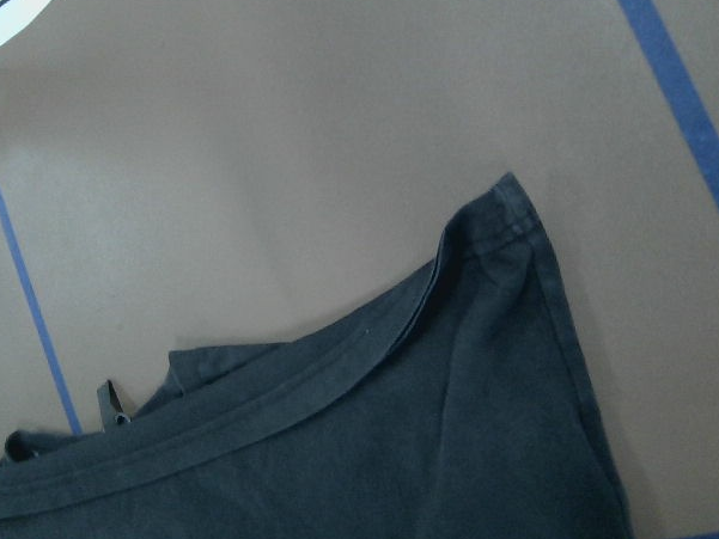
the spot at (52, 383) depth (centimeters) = 38.6
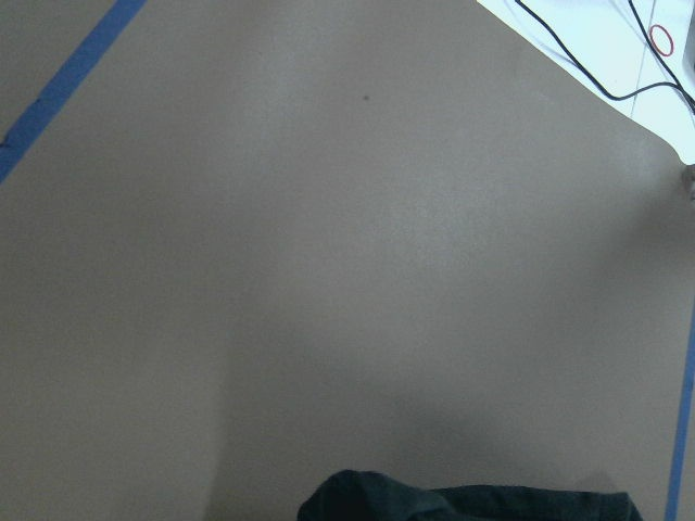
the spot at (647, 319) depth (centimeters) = 33.2
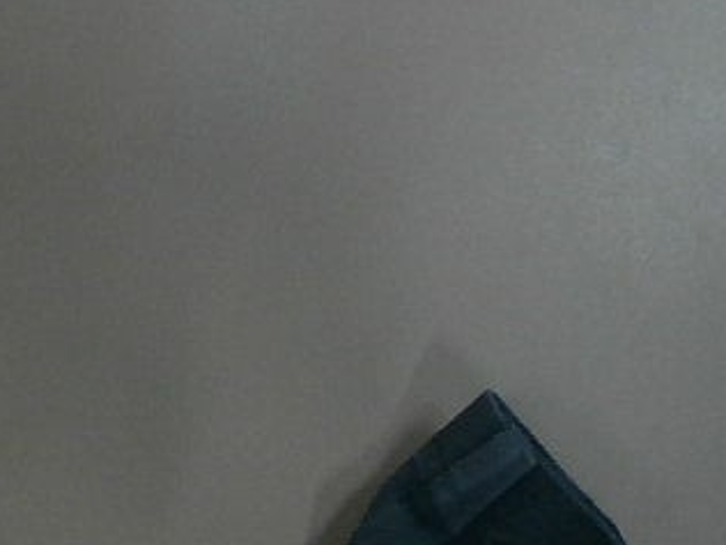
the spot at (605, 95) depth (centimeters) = 28.6
